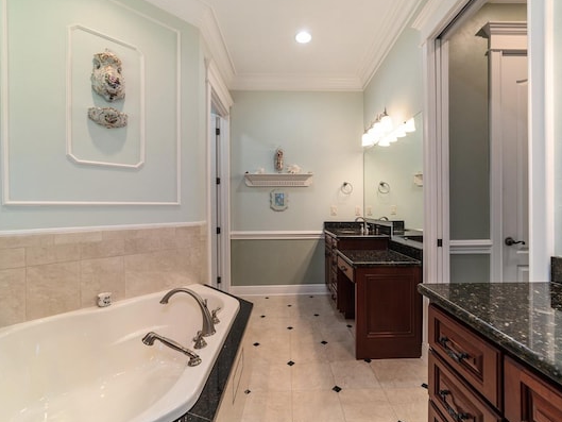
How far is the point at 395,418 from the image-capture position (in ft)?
5.00

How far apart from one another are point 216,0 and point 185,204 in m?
1.68

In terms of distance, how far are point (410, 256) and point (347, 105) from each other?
2295 mm

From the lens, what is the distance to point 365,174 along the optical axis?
3516 mm

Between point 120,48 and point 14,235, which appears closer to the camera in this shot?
point 14,235

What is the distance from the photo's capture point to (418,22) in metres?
1.98

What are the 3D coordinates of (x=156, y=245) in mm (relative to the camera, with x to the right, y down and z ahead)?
(-918, 253, 2060)

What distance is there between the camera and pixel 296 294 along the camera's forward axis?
3599mm

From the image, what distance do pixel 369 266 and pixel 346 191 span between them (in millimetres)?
1728

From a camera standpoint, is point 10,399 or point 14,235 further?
point 14,235

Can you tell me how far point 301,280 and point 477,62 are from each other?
2918 mm

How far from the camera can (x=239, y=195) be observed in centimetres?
360

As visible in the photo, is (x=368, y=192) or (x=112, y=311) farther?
(x=368, y=192)

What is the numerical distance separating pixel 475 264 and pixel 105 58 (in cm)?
298

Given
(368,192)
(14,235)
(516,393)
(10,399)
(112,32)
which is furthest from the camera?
(368,192)

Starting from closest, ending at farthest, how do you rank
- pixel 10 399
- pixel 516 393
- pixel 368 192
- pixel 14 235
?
pixel 516 393
pixel 10 399
pixel 14 235
pixel 368 192

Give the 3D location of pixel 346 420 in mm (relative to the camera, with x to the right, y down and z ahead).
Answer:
(381, 1197, 1522)

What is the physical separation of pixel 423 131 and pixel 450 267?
1043 millimetres

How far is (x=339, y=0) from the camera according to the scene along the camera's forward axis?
2.18 m

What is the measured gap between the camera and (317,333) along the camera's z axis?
2549mm

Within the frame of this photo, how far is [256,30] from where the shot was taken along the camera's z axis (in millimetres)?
2607

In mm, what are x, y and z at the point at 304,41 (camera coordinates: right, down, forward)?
(249, -1738, 2754)

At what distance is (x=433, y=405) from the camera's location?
925 mm
